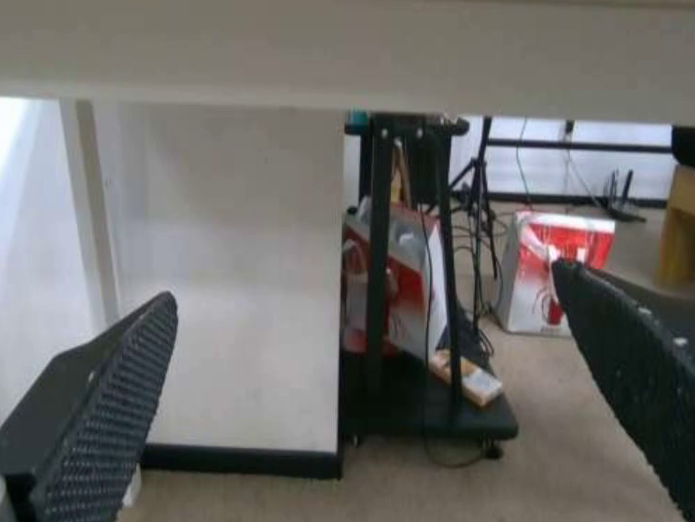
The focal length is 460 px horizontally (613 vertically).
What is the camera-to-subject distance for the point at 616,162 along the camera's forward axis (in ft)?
9.67

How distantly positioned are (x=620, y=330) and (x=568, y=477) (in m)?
1.13

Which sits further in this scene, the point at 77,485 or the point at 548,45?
the point at 548,45

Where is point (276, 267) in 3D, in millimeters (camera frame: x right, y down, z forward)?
(-138, 10, 889)

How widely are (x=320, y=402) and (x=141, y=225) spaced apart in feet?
1.49

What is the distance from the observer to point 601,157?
293.5cm

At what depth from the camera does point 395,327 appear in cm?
120.6

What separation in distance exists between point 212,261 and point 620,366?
2.770 ft

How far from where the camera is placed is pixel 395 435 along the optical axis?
107.0cm

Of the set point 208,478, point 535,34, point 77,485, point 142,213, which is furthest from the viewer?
point 208,478

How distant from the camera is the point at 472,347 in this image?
4.339ft

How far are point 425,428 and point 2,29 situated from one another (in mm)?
1009

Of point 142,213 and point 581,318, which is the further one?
point 142,213

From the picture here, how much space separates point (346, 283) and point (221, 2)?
976 mm

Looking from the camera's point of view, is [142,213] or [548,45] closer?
[548,45]

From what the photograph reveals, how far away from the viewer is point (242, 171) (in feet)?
2.74

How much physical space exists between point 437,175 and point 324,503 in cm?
57.8

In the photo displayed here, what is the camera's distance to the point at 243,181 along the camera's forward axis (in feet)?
2.76

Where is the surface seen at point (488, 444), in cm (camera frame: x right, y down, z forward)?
(34.2, 33.4, 113.1)

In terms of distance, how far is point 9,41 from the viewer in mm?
178

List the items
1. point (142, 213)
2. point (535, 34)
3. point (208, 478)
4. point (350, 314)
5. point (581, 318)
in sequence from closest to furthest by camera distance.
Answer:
1. point (581, 318)
2. point (535, 34)
3. point (142, 213)
4. point (208, 478)
5. point (350, 314)

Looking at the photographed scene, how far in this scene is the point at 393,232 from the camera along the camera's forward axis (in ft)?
3.67

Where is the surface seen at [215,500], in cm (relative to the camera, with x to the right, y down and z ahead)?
(-27.7, 37.6, 94.5)
